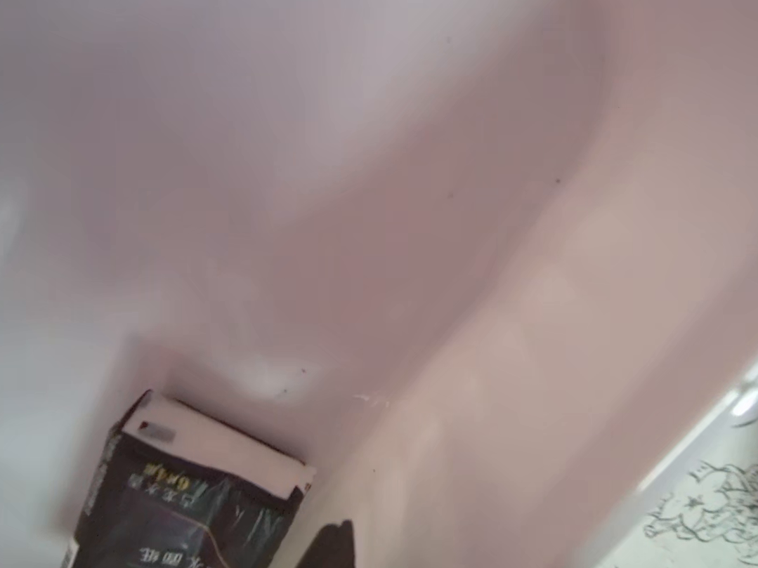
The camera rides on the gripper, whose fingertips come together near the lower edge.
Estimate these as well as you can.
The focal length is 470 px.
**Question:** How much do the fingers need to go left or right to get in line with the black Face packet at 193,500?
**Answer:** left by 55 mm

